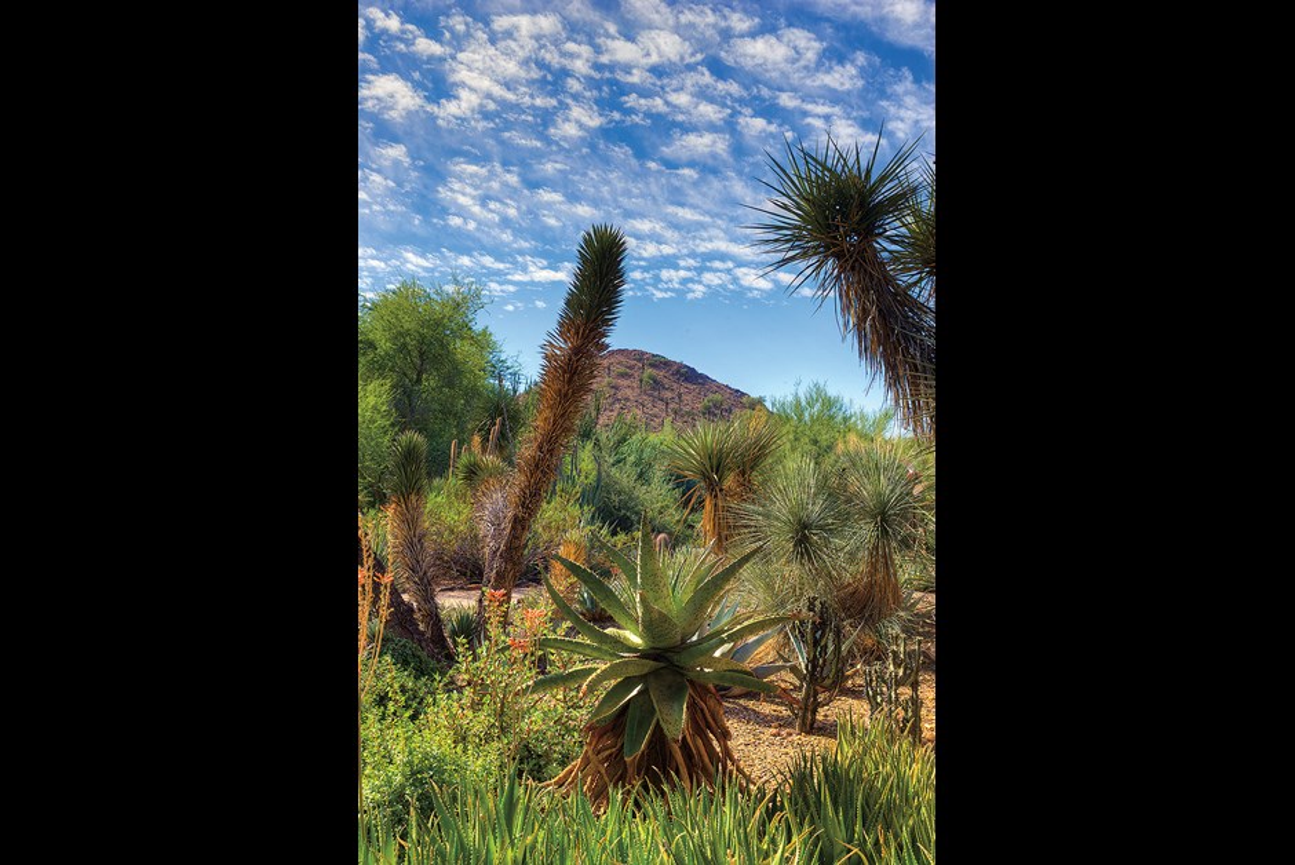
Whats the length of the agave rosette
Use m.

around 1.15m

